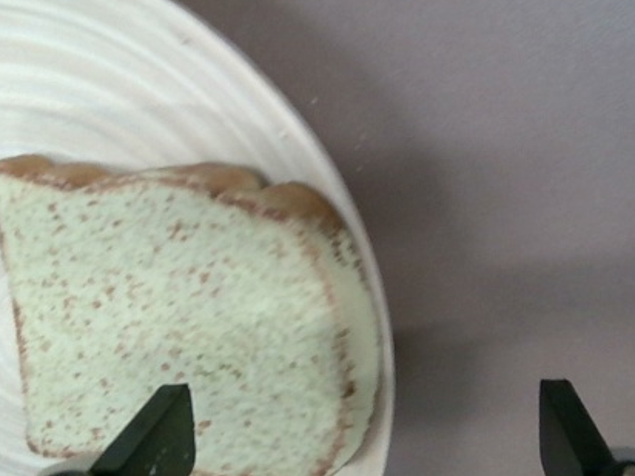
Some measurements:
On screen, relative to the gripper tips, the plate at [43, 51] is higher.
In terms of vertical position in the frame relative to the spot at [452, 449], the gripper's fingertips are further up.
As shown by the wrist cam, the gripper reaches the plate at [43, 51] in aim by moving up.
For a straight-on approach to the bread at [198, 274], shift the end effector 57 mm left and 24 mm up.
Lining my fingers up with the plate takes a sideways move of 116 mm left.
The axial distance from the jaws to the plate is 57 mm.
